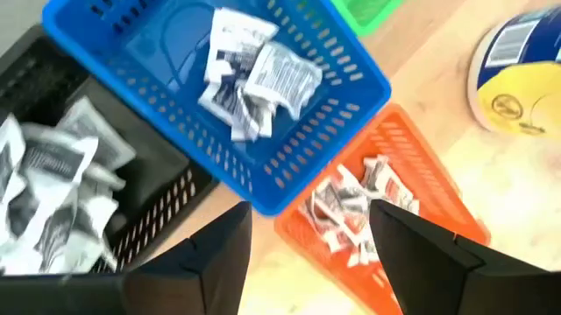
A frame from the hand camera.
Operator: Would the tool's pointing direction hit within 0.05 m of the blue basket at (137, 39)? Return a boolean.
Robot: False
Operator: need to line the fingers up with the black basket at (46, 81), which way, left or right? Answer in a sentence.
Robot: The black basket at (46, 81) is positioned to the gripper's left.
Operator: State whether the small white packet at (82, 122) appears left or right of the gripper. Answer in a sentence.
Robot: With the gripper as reference, the small white packet at (82, 122) sits to the left.
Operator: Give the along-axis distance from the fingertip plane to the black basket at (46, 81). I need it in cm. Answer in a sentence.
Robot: In the pointing direction, the distance still to close between the jaws and the black basket at (46, 81) is 6.4 cm.
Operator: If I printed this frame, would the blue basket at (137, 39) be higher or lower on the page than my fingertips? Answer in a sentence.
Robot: In the frame, the blue basket at (137, 39) appears higher than the fingertips.
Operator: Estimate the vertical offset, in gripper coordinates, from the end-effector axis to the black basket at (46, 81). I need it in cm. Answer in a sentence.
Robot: In the gripper's frame, the vertical correction needed to align with the black basket at (46, 81) is 4.3 cm up.
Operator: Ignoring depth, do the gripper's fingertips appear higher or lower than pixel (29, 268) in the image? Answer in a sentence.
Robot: In the image, the gripper's fingertips appear higher than pixel (29, 268).
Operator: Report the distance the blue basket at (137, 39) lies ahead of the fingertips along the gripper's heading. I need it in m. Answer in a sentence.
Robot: Along the tool axis, the blue basket at (137, 39) sits beyond the tool tip by 0.102 m.
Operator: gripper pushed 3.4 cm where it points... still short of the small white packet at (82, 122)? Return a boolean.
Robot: True
